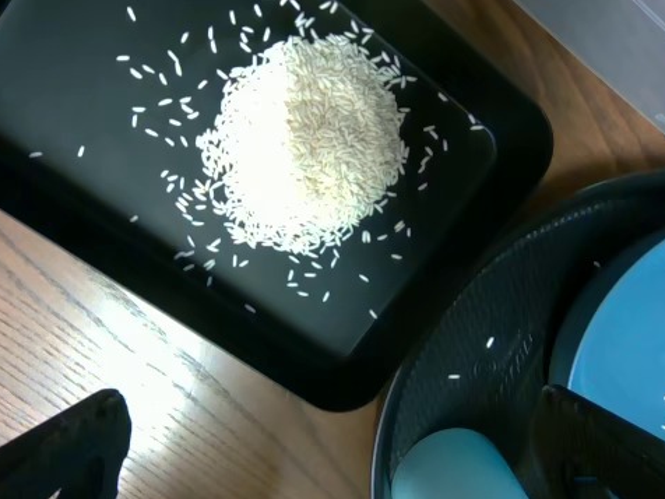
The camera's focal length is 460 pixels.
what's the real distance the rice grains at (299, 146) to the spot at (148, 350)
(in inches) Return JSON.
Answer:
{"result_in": 5.6}
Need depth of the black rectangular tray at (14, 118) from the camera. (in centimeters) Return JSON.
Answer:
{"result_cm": 22.5}
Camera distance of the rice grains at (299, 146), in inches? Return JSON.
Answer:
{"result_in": 9.6}
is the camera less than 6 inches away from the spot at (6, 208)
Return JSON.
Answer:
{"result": false}
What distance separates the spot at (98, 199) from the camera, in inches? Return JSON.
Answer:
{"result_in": 9.3}
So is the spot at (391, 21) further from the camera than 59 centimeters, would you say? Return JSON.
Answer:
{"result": false}
